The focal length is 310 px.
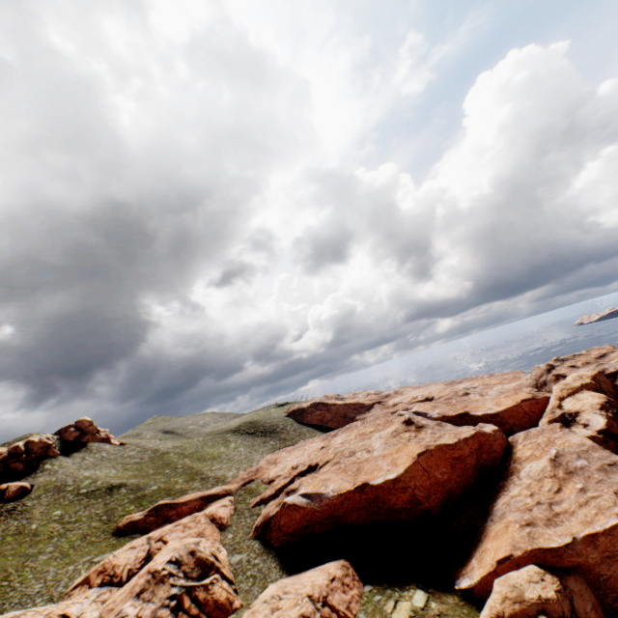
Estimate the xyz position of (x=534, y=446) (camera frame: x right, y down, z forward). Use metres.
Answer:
(33.95, 20.72, 46.53)

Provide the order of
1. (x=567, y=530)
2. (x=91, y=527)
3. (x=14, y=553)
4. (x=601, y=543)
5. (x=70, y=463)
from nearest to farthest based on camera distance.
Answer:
1. (x=601, y=543)
2. (x=567, y=530)
3. (x=14, y=553)
4. (x=91, y=527)
5. (x=70, y=463)

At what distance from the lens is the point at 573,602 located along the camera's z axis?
2602 centimetres

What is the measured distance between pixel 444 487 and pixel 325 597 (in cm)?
2224

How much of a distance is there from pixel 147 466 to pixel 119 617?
43.5 m

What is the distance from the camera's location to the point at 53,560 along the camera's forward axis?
41.4 meters

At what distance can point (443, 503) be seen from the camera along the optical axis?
145 feet

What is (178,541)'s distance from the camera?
37750mm

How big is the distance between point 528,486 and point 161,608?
4434cm

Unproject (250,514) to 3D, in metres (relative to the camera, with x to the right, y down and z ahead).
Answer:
(-9.26, 32.52, 48.97)

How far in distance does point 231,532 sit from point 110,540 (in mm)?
17968

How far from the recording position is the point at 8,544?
147ft

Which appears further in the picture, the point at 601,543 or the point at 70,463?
the point at 70,463

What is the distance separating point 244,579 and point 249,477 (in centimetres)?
2336

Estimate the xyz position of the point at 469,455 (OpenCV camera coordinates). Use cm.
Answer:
(2462, 2240, 4731)

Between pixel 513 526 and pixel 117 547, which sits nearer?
pixel 513 526

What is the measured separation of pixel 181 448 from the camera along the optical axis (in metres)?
77.2

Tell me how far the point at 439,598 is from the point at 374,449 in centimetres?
2302

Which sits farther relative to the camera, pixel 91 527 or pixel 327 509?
pixel 91 527

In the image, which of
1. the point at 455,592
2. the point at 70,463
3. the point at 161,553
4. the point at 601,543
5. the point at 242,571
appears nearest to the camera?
the point at 601,543

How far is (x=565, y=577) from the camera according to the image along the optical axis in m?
26.9

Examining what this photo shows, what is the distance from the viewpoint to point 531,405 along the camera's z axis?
60312 mm

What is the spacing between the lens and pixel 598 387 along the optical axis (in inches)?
2276
